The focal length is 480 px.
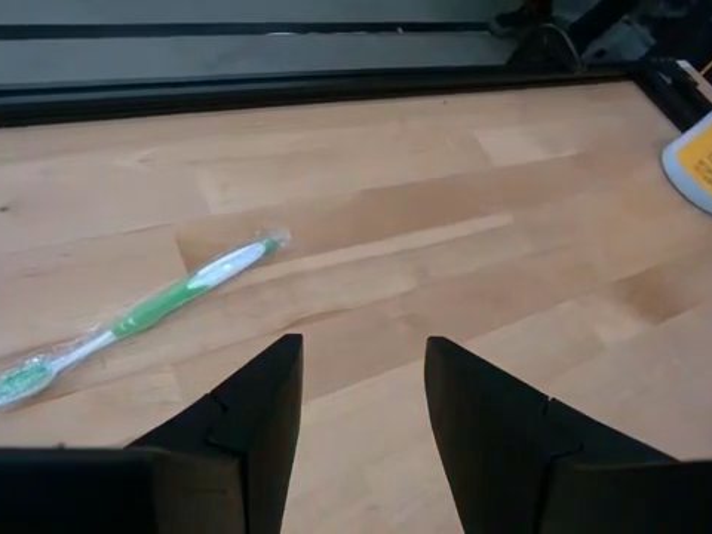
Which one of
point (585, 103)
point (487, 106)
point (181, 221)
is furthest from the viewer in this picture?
point (585, 103)

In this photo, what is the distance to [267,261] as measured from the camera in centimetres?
32.5

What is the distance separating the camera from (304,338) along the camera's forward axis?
12.06 inches

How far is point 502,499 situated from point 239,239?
0.914ft

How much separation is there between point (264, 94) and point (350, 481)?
30.1 cm

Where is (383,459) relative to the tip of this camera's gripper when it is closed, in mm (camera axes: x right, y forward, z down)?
(15, 175, 94)

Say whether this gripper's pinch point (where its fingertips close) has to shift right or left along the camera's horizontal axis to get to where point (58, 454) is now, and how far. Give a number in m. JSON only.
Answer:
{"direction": "left", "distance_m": 0.023}

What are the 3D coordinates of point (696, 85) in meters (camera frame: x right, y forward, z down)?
(0.462, 0.690, -0.248)

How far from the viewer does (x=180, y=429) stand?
61mm

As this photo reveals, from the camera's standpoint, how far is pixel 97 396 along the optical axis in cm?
24.2

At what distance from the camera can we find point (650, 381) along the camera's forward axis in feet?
1.311

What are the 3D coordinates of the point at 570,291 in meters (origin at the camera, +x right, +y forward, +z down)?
(0.180, 0.421, 0.021)

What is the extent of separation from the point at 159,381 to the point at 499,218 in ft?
1.029

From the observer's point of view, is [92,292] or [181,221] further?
[181,221]

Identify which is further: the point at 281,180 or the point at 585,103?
the point at 585,103

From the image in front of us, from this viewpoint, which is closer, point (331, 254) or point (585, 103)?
point (331, 254)

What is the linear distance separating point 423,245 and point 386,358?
10.7cm

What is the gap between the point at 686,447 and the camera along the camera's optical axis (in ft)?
1.237

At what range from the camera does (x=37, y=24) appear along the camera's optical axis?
58.66 inches

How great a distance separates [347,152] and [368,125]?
4.6 centimetres

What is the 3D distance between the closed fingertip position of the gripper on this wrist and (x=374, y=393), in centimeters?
20.4

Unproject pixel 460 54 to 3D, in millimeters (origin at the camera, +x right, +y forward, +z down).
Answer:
(495, 2344, -1019)

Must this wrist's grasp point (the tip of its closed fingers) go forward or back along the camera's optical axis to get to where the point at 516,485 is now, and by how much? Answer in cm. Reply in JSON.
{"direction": "back", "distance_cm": 4.2}

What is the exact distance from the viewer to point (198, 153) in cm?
35.1

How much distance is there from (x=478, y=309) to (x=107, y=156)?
0.292 meters

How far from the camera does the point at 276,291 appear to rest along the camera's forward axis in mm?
316

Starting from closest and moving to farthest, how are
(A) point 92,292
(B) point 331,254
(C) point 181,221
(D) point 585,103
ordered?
(A) point 92,292, (C) point 181,221, (B) point 331,254, (D) point 585,103
